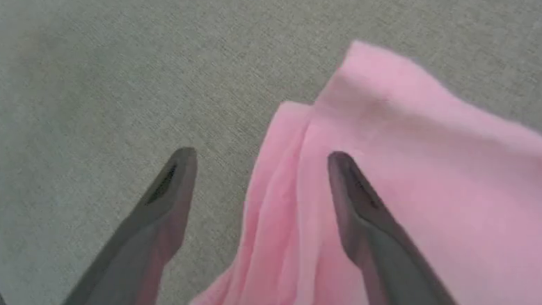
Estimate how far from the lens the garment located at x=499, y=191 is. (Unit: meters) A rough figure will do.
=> 0.15m
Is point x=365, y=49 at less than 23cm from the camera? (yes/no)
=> Yes
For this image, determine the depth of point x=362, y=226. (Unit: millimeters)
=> 85mm
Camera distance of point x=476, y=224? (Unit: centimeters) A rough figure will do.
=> 15cm
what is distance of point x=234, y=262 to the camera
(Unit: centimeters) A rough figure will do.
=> 16cm
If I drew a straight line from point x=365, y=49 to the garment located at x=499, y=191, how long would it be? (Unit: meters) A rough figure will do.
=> 0.09m
